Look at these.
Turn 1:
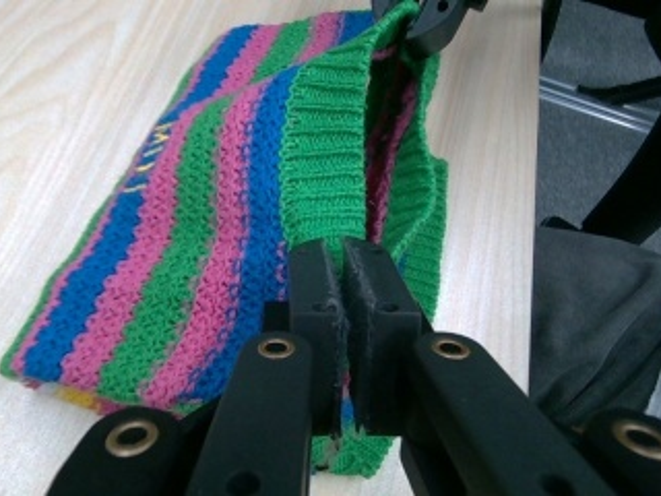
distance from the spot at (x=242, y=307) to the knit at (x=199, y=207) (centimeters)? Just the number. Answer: 4.1
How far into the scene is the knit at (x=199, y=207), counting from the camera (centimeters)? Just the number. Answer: 13.7
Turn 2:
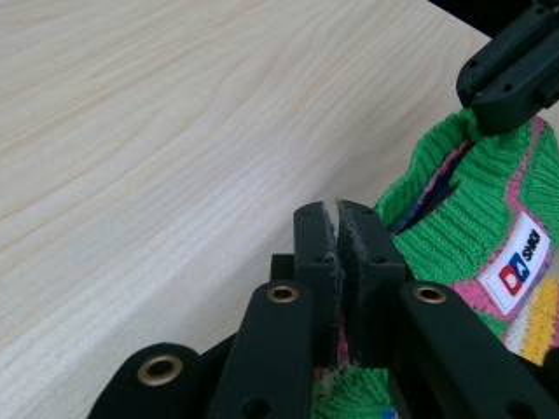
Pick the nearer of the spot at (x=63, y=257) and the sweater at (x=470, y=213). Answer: sweater at (x=470, y=213)
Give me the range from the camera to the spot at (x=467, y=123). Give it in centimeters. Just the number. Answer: 14.1
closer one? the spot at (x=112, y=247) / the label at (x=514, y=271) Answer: label at (x=514, y=271)
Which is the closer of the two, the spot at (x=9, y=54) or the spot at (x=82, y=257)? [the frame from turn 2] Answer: spot at (x=82, y=257)
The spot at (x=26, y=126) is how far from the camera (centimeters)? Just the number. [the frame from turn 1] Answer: 19.3
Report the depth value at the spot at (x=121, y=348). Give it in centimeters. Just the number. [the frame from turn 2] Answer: 16.5
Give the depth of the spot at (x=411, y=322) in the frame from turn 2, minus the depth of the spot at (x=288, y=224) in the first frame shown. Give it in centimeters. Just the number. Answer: -5.1
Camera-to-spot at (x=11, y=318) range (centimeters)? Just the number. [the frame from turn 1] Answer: 15.7
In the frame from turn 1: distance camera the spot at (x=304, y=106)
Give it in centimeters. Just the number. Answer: 11.6
